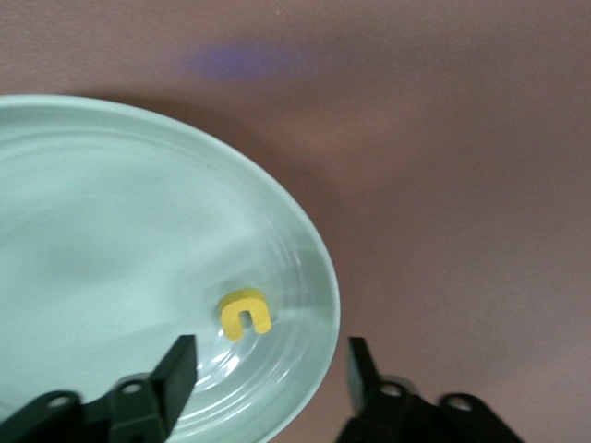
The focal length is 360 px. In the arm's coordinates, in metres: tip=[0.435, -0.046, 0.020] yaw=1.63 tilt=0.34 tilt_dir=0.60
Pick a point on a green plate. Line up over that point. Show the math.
Green plate: at (93, 231)
Spot straight below the gripper: (270, 330)
Error right in the picture ≈ -0.071 m
Error up in the picture ≈ 0.058 m
Picture right, in the arm's axes = (cos(yaw), sin(yaw)) = (cos(1.63), sin(1.63)) = (-0.059, 0.998)
Picture up, in the arm's axes = (-sin(yaw), cos(yaw)) = (-0.998, -0.059)
Move = error right × picture right + error up × picture up = -0.071 × (-0.059, 0.998) + 0.058 × (-0.998, -0.059) = (-0.054, -0.074) m
New position = tip + move = (0.435, -0.046) + (-0.054, -0.074) = (0.381, -0.120) m
Distance to move = √((-0.054)² + (-0.074)²) = 0.092 m
Lined up before the move (within 0.02 m)? 0.092 ≥ 0.02, so no
